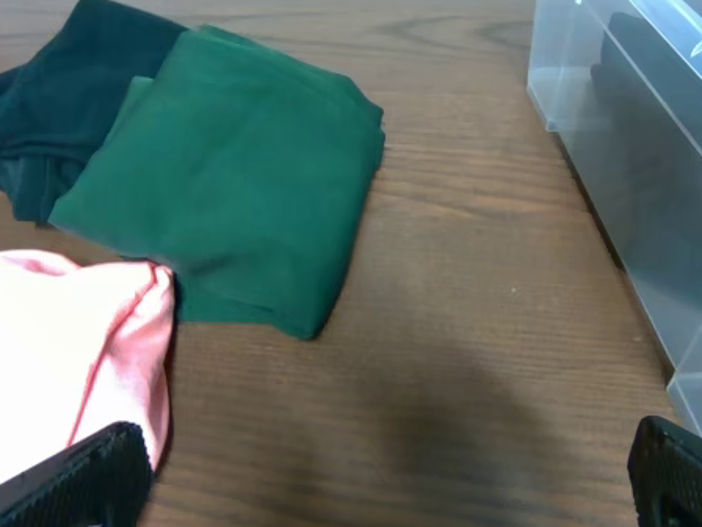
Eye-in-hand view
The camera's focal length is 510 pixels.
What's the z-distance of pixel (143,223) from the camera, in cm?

The camera is 22.7 cm from pixel (143,223).

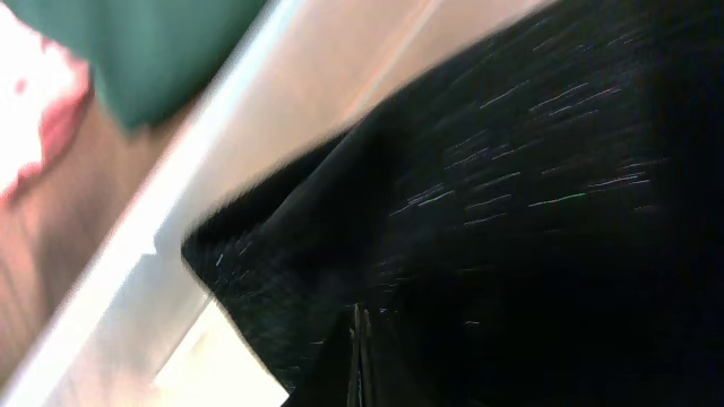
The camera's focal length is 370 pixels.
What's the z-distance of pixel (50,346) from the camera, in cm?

The camera is 26.0 cm from pixel (50,346).

